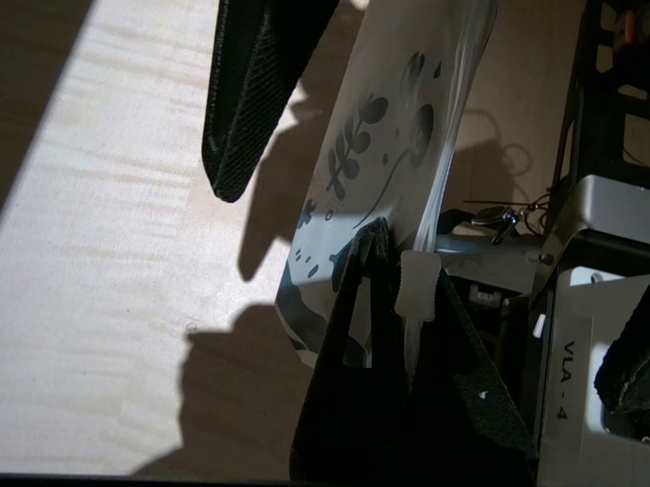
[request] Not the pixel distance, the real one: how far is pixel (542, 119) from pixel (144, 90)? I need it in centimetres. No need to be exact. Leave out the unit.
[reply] 122
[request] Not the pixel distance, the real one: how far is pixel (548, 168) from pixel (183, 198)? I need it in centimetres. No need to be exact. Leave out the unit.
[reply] 117
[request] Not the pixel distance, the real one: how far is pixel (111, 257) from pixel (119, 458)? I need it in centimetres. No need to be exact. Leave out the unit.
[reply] 9
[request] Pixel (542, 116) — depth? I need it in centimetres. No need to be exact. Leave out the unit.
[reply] 120
